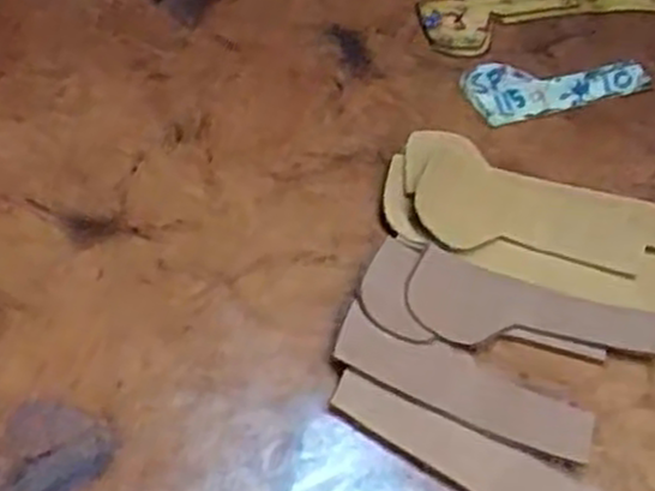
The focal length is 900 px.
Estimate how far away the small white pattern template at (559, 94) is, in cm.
60.3
